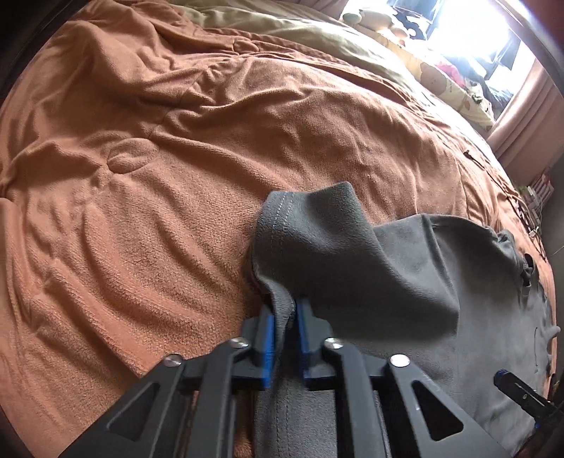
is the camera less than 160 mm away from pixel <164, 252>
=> yes
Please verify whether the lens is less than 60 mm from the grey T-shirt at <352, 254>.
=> no
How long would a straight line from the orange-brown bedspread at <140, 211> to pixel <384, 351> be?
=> around 184 mm
